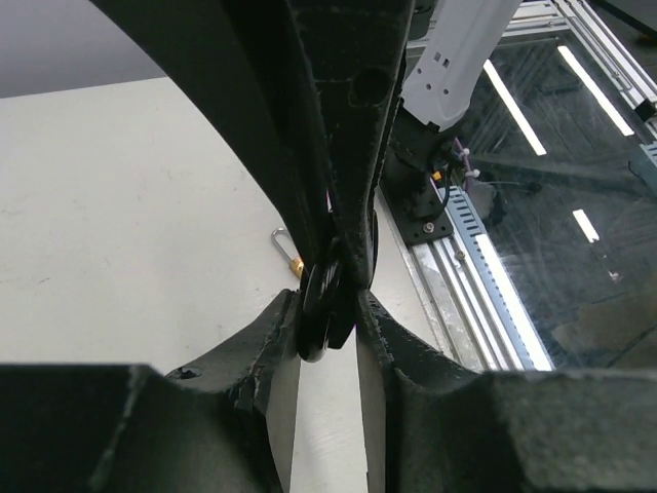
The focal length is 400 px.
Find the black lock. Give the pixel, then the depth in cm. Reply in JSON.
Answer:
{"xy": [322, 308], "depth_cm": 12.1}

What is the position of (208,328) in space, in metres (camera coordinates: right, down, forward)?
(-0.134, 0.086, 0.448)

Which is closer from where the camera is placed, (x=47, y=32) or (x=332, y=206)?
(x=332, y=206)

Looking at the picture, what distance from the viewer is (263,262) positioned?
488 millimetres

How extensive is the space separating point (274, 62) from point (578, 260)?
1.906 feet

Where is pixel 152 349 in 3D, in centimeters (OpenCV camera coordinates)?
(-19.0, 10.7, 43.2)

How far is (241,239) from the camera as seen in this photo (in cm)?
49.8

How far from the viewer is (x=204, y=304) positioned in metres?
0.459

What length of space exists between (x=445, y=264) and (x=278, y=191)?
0.443 m

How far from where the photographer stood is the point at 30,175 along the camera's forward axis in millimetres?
505

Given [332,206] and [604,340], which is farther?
[604,340]

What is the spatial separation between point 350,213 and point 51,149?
57.0cm

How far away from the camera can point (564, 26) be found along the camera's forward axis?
761mm

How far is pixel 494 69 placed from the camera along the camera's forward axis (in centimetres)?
68.7

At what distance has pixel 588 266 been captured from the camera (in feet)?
1.764

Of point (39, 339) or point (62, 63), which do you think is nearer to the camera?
point (39, 339)

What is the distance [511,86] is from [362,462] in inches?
29.10

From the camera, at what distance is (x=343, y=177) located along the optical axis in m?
0.100
